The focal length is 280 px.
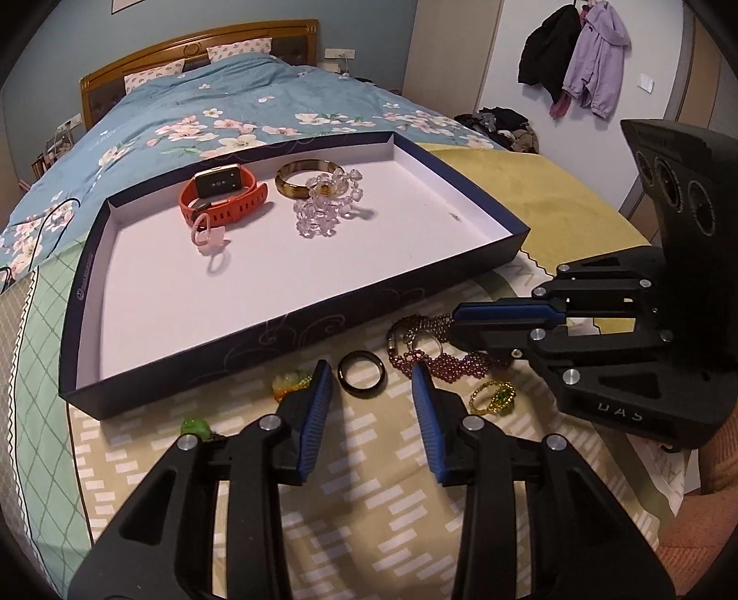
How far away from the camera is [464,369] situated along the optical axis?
0.138m

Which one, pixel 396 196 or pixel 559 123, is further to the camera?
pixel 559 123

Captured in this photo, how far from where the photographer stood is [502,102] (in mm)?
1373

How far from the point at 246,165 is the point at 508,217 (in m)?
0.223

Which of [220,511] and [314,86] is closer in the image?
[220,511]

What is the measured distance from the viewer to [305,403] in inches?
3.56

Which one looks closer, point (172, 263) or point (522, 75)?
point (172, 263)

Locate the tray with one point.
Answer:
[86,295]

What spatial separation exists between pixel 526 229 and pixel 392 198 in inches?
4.41

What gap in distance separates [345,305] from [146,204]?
0.691ft

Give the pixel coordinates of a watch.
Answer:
(222, 196)

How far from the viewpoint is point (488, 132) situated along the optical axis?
131.0 cm

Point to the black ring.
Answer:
[361,371]

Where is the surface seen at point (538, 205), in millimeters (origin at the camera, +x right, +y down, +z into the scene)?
(193, -108, 276)

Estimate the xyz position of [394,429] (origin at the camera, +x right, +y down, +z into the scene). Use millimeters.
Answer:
(10, 57, 115)

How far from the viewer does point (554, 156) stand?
1.237 metres

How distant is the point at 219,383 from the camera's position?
11.6cm

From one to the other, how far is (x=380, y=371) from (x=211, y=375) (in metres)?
0.079

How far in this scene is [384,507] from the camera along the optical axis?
0.092m

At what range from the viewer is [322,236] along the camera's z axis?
0.614 ft
